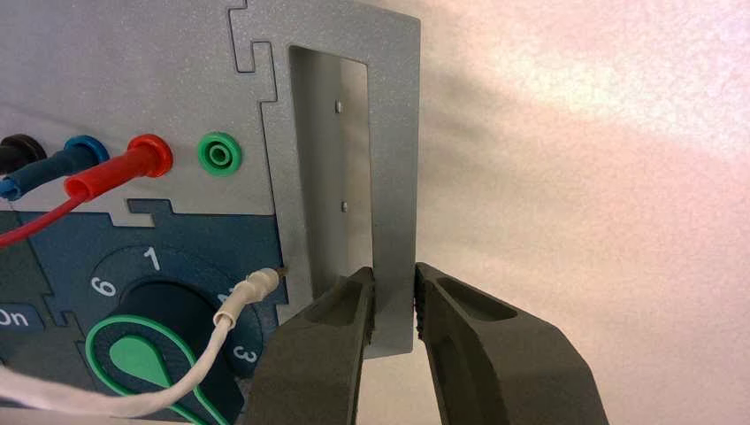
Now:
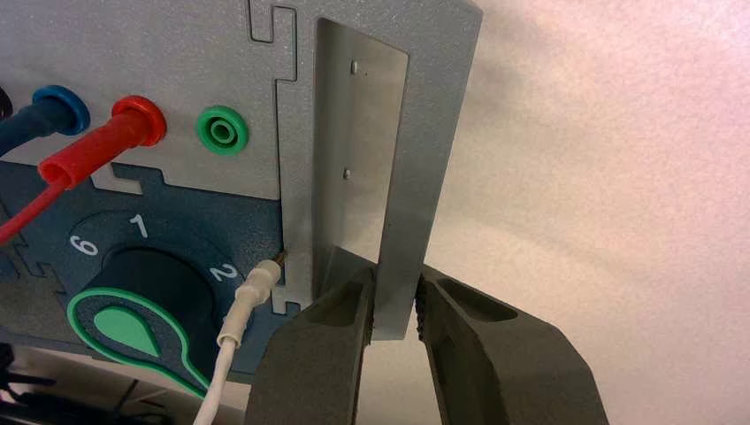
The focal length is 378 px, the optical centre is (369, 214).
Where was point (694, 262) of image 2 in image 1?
[651, 301]
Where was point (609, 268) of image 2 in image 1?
[572, 313]
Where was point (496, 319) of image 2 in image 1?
on the gripper
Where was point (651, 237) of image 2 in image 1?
[603, 280]
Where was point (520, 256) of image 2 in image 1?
hidden
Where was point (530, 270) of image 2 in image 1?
hidden
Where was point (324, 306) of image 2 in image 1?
on the gripper
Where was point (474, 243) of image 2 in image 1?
hidden
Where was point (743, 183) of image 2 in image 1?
[669, 223]
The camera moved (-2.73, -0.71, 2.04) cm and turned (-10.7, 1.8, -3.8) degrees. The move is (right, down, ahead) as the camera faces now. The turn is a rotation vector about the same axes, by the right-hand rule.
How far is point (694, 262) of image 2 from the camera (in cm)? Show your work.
Same point in image 1: (651, 301)
Lens distortion: small
With the camera's turn undone = (651, 301) rotated by (10.7, -1.8, 3.8) degrees = (622, 245)
Parallax in x = 622 - 694 = -72 px
Pixels from centre = 622 - 369 = 253 px
Depth = (focal length * move right - pixels from centre * move ahead) / parallax = (378 * (-2.73) - 253 * 2.04) / (-72) = (-1031.94 - 516.12) / (-72) = -1548.06 / (-72) = 21.5 cm
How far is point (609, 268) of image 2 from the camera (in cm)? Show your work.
Same point in image 1: (572, 313)
Lens distortion: small
With the camera's turn undone = (572, 313) rotated by (10.7, -1.8, 3.8) degrees = (546, 251)
Parallax in x = 546 - 609 = -63 px
Pixels from centre = 546 - 369 = 177 px
Depth = (focal length * move right - pixels from centre * move ahead) / parallax = (378 * (-2.73) - 177 * 2.04) / (-63) = (-1031.94 - 361.08) / (-63) = -1393.02 / (-63) = 22.1 cm
